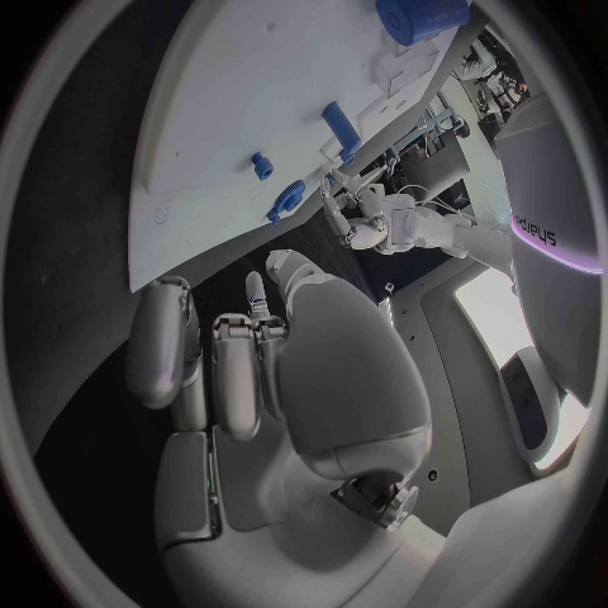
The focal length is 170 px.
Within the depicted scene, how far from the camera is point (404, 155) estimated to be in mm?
1069

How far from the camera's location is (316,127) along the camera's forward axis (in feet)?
0.421

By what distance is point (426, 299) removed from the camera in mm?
2682

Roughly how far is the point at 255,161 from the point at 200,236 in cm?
9.9

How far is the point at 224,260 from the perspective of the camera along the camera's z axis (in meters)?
0.339

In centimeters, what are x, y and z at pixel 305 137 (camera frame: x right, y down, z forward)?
(0.6, -13.2, 13.9)

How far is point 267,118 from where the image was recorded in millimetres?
81

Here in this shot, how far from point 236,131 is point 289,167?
0.430 ft

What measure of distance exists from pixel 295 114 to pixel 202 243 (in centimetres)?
15.2

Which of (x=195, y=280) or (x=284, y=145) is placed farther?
(x=195, y=280)

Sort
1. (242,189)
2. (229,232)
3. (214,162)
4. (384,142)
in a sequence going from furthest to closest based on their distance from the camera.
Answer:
(384,142), (229,232), (242,189), (214,162)

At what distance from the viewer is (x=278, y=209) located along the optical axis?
0.265 meters

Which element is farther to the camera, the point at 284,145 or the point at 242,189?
the point at 242,189

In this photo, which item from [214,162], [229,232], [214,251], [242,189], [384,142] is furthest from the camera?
[384,142]

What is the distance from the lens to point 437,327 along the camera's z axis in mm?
2263

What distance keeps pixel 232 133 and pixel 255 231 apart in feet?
0.929

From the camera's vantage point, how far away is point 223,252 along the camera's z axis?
29.9 cm

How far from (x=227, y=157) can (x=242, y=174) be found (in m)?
0.030

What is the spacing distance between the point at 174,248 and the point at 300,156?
165 mm

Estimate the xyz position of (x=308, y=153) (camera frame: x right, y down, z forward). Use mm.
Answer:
(11, -155, 189)

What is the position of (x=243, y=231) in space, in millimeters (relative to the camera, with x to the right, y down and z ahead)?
(-90, -93, 258)

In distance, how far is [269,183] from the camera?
7.48 inches

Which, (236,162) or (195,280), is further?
(195,280)
